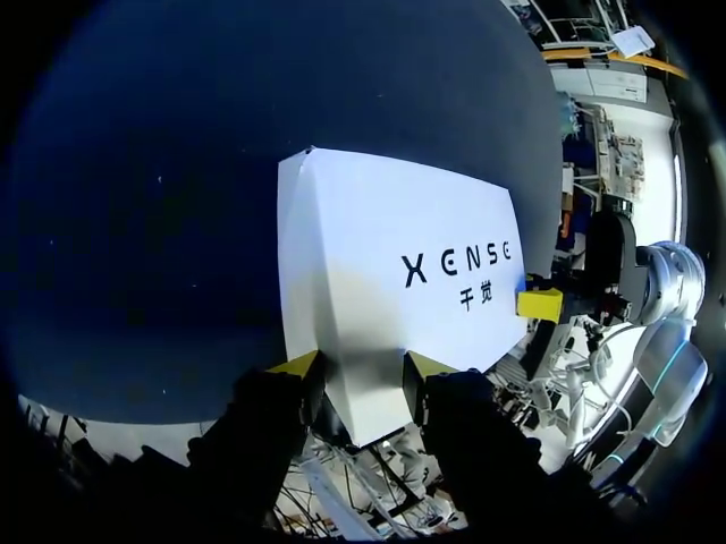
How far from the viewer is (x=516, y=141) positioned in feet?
0.856

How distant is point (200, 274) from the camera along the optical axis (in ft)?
0.379

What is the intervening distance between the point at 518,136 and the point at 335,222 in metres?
0.344

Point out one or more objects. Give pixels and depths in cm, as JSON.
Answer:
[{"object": "box", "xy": [386, 261], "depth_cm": 10.5}]

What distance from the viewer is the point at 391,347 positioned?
10.6 cm

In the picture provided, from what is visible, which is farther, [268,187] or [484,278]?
[484,278]

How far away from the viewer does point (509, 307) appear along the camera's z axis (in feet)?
0.573

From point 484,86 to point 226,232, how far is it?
0.311 metres

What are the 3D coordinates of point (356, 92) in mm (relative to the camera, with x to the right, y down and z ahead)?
(-6, -121, 134)

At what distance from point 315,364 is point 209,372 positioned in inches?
3.93

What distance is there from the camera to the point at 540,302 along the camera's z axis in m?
0.148

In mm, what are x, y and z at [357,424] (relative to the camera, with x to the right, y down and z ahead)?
(-3, 74, 94)

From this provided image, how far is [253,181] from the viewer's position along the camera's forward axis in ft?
0.394

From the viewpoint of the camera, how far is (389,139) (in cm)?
15.8

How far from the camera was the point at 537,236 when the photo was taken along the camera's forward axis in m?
0.372

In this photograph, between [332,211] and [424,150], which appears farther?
[424,150]

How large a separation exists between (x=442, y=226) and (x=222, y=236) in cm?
12.4

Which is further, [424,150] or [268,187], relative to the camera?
[424,150]
